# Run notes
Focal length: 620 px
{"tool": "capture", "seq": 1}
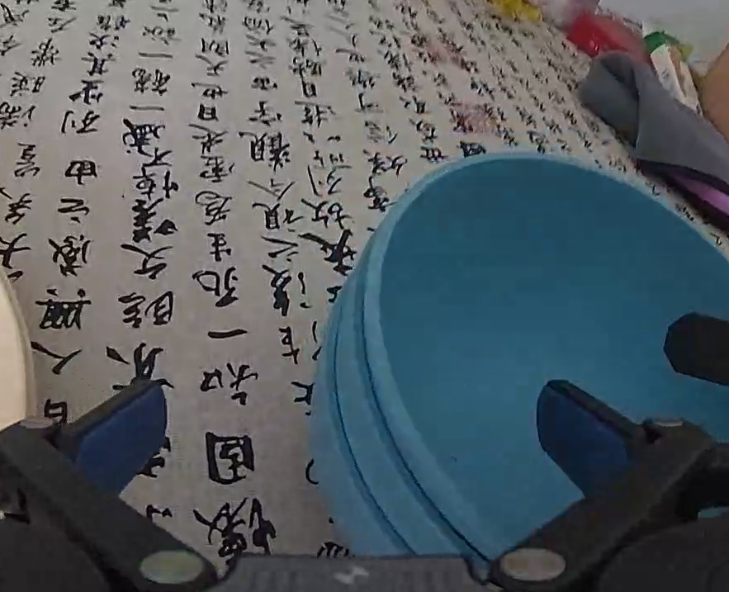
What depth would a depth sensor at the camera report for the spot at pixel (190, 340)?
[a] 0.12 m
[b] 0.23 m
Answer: b
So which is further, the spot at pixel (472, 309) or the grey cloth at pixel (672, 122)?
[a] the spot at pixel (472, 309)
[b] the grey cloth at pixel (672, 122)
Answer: b
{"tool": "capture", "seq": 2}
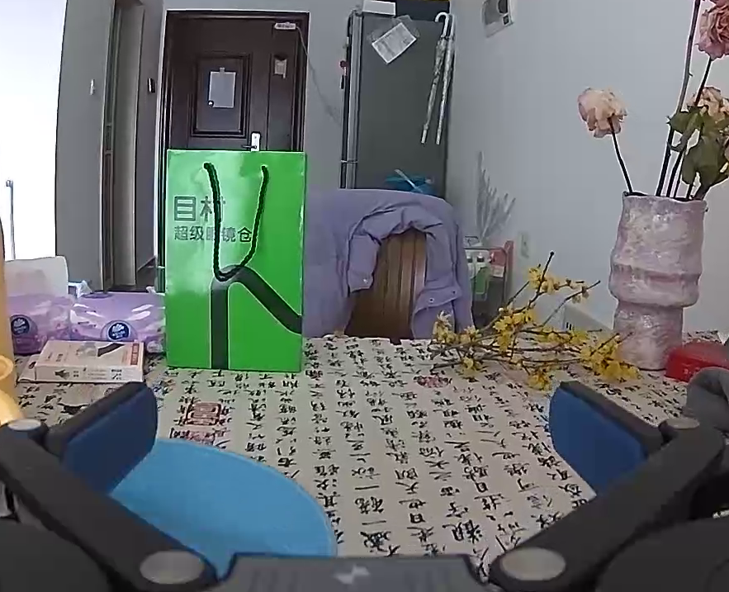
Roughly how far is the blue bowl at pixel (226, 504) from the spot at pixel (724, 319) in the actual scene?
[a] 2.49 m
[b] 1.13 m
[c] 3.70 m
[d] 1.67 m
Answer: b
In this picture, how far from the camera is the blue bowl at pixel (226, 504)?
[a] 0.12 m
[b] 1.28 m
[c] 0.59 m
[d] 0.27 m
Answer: d
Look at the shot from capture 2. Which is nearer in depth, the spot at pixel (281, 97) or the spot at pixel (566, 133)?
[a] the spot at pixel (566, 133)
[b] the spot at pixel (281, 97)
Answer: a
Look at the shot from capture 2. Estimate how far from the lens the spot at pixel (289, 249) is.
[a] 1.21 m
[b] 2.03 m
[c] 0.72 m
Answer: c
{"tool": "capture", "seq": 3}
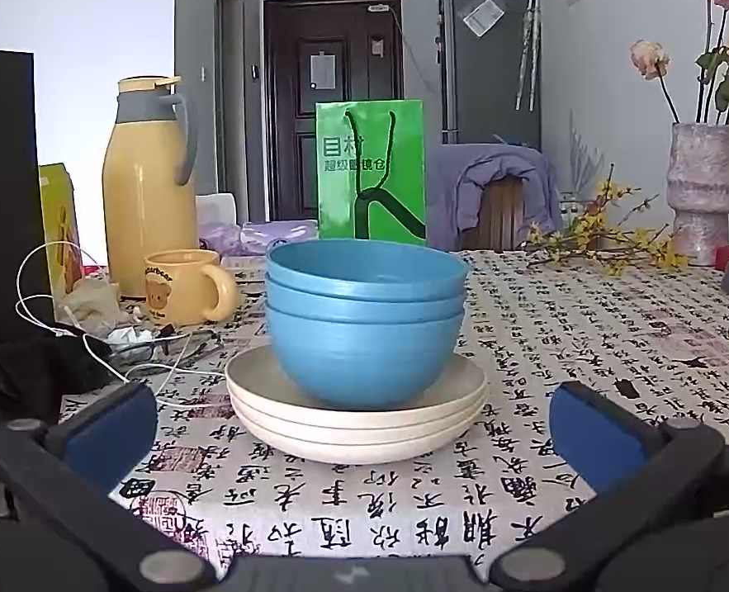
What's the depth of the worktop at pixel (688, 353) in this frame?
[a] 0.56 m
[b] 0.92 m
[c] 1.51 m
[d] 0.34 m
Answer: a
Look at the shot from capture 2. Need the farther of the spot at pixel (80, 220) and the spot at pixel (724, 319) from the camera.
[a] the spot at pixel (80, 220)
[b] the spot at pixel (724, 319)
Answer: a
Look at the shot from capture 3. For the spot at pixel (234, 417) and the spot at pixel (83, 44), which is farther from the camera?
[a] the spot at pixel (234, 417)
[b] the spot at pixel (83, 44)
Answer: b
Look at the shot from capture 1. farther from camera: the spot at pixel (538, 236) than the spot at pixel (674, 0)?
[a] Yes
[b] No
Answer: b
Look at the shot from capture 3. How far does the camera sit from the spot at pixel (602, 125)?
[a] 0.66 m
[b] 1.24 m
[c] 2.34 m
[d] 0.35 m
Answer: c
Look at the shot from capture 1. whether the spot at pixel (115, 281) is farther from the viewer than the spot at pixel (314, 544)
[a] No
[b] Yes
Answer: b
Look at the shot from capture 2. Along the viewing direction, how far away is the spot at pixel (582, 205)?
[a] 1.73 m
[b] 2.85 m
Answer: a
